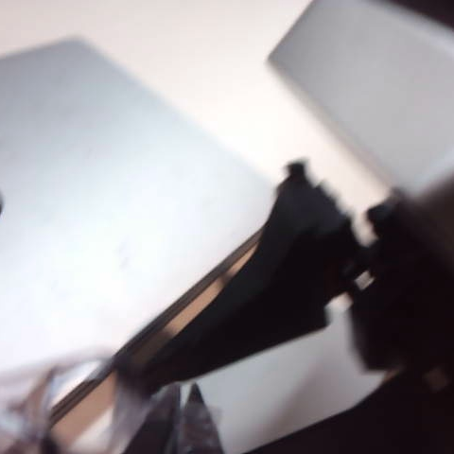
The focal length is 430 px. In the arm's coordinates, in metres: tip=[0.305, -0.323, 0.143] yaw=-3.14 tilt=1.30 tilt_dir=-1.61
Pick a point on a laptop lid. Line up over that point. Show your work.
Laptop lid: pixel (57, 236)
Going straight down, the gripper lands: below the picture
Gap right in the picture ≈ -0.068 m
Gap up in the picture ≈ 0.114 m
Picture right, in the arm's axes = (cos(yaw), sin(yaw)) = (cos(-3.14), sin(-3.14)) = (-1.000, -0.002)
Picture up, in the arm's axes = (-sin(yaw), cos(yaw)) = (0.002, -1.000)
Move = gap right · picture right + gap up · picture up = -0.068 · (-1.000, -0.002) + 0.114 · (0.002, -1.000) = (0.068, -0.114) m
Goal = tip + move = (0.305, -0.323) + (0.068, -0.114) = (0.373, -0.437) m
Length of the move = √(0.068² + (-0.114)²) = 0.133 m
Lined up already (within 0.02 m)? 0.133 ≥ 0.02, so no
